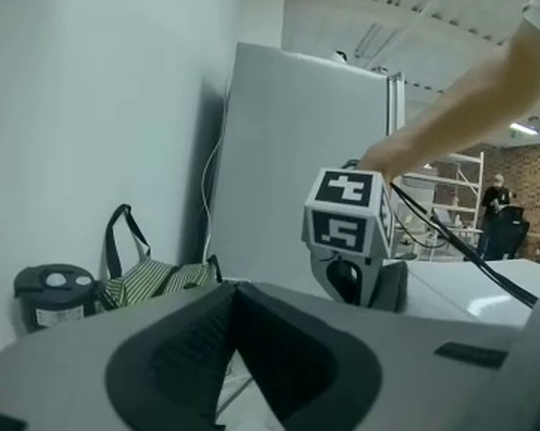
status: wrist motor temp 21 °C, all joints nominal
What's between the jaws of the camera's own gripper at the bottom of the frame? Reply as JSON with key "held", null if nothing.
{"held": null}
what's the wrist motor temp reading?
21 °C
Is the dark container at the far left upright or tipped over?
It's standing upright.
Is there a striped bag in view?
Yes, there's a striped bag with a dark strap on the left.
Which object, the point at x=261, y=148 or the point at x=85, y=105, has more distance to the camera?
point at x=261, y=148
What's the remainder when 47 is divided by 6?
The remainder is 5.
